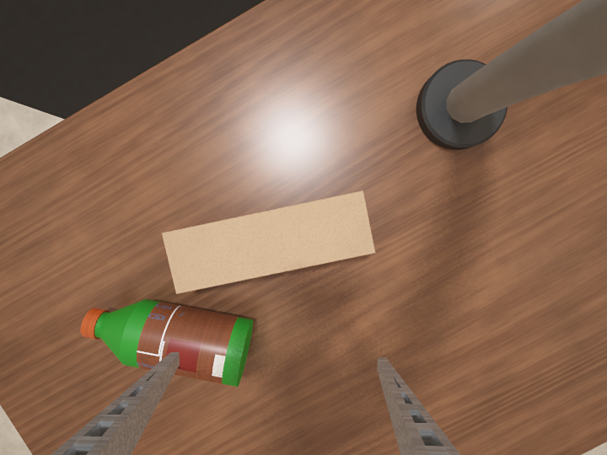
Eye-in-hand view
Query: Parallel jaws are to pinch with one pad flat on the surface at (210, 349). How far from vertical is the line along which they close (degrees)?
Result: 19
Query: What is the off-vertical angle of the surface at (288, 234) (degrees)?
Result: 90
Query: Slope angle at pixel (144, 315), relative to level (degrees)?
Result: 53
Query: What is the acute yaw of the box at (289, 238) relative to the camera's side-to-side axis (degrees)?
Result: 12
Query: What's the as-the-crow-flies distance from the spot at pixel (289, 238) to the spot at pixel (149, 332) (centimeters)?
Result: 16.2
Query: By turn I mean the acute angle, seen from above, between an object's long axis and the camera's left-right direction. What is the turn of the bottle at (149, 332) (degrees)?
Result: 11
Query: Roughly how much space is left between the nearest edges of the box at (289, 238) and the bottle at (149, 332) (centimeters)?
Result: 2.2
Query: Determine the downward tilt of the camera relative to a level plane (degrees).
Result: 86
